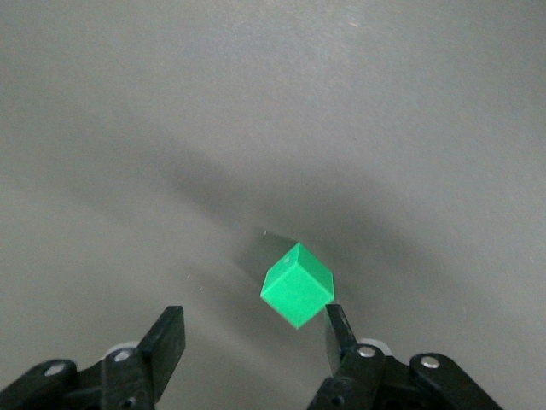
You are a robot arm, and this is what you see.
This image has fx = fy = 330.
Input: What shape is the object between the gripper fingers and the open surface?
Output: A cube
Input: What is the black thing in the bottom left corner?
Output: It is one of the gripper's fingers.
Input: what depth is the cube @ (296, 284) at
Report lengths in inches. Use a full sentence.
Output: The cube @ (296, 284) appears at a camera distance of 8.4 inches.
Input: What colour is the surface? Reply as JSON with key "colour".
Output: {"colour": "grey"}
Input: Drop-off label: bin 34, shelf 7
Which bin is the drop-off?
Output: The drop-off is bin 34.
